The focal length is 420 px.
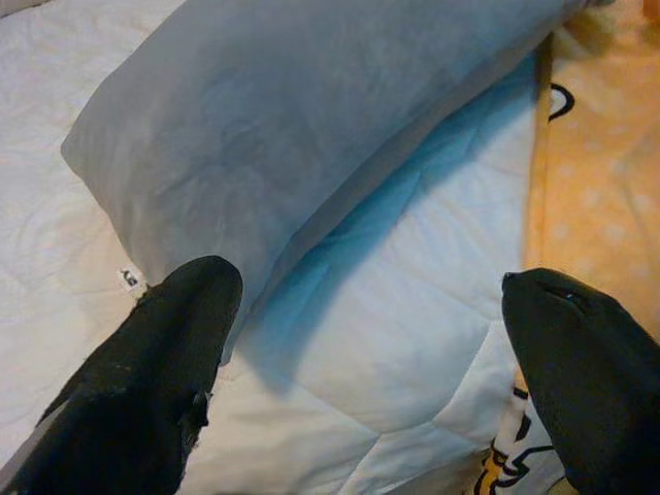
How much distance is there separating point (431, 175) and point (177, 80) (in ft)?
0.638

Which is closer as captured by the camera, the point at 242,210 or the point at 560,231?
the point at 242,210

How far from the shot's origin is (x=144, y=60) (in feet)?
0.887

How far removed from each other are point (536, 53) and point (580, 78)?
0.157 feet

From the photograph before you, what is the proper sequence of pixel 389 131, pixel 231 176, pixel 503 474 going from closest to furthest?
pixel 231 176
pixel 389 131
pixel 503 474

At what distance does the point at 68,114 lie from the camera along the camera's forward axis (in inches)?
22.75

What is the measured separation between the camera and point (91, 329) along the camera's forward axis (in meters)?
0.348

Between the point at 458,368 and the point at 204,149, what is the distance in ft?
0.688

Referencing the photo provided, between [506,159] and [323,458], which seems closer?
[323,458]

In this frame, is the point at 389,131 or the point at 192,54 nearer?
the point at 192,54

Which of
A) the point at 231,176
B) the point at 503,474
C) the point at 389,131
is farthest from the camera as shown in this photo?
the point at 503,474

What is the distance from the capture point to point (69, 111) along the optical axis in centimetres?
58.1

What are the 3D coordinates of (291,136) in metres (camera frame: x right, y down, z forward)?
(-0.024, -0.062, 0.225)

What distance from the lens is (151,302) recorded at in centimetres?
7.7

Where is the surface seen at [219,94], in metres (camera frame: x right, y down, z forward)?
(-0.061, -0.083, 0.218)

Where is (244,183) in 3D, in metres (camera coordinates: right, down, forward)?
(-0.047, -0.036, 0.218)

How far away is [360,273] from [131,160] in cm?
16.4

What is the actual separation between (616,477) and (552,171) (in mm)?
271

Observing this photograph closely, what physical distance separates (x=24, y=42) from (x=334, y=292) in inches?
35.01

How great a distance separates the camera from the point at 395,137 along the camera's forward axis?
267 mm

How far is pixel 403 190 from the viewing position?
0.329 m

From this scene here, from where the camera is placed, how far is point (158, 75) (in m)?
0.238

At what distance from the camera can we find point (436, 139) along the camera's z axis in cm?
34.4
